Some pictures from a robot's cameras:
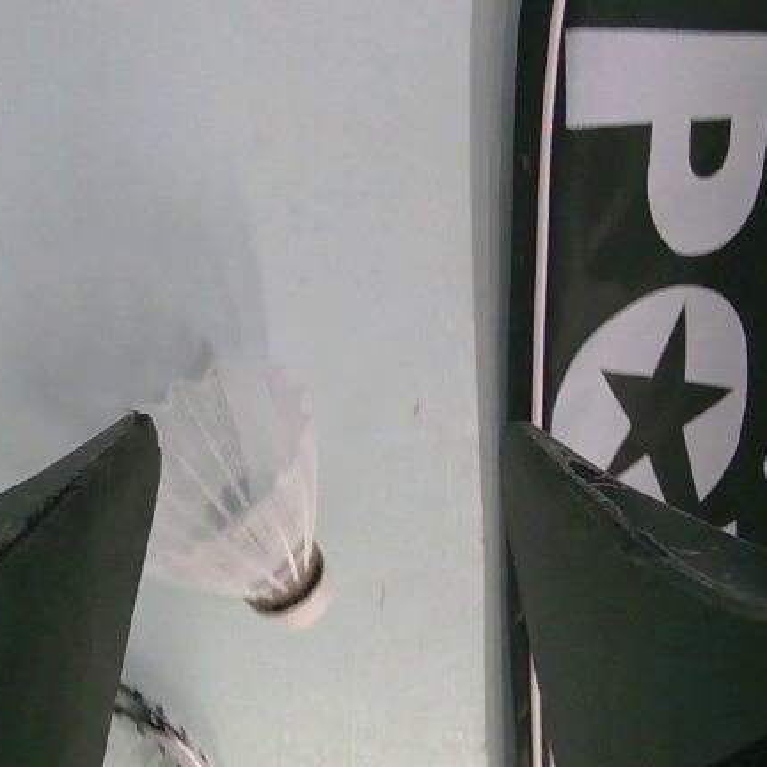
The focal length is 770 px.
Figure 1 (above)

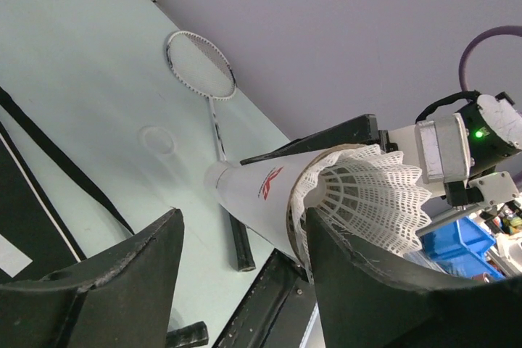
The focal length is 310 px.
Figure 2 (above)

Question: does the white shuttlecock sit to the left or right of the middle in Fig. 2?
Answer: Right.

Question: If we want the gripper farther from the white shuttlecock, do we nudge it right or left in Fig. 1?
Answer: Right.

